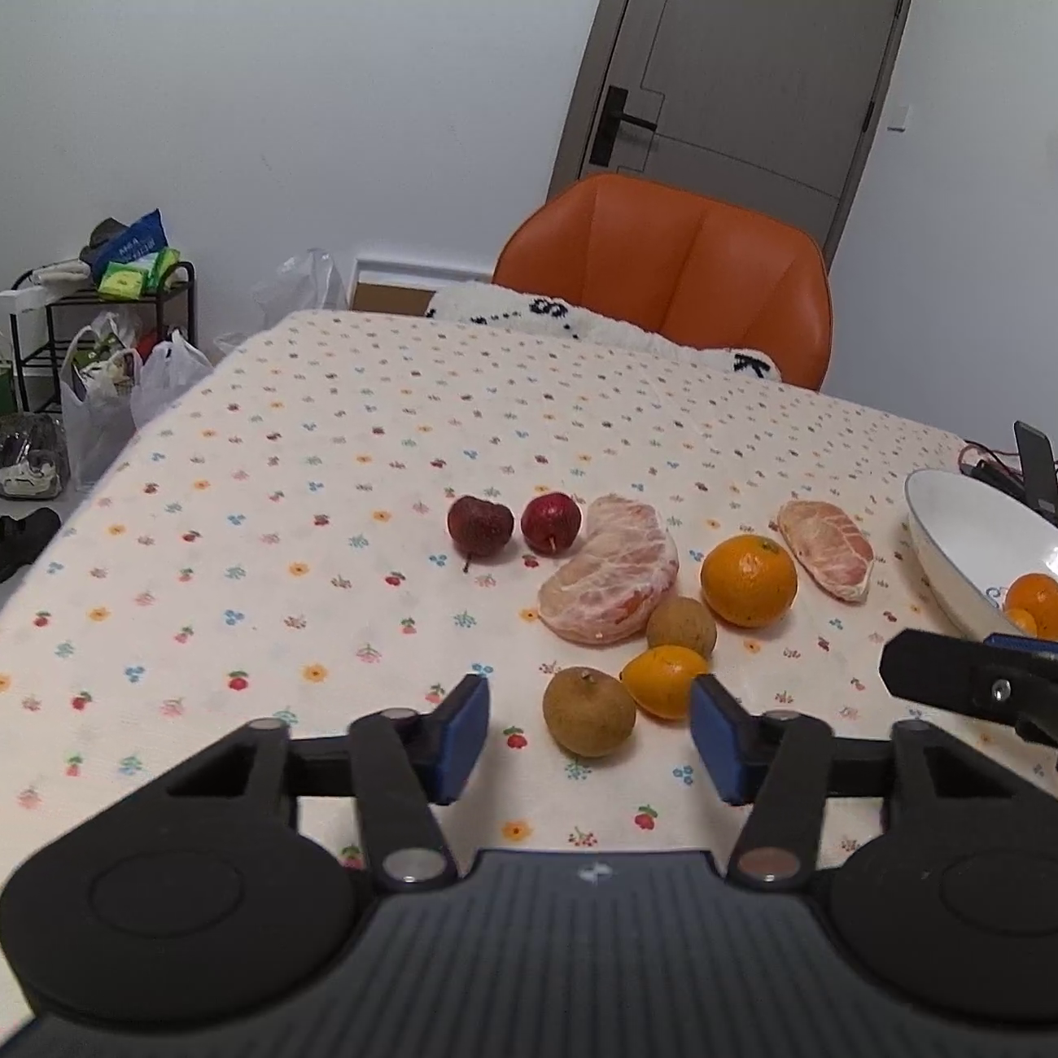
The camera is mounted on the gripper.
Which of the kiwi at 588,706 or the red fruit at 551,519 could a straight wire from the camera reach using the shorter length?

the kiwi

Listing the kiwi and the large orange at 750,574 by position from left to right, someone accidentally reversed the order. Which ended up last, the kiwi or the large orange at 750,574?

the kiwi

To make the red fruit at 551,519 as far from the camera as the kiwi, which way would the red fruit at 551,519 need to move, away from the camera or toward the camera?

toward the camera

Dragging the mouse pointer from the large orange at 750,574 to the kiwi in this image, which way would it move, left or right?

left

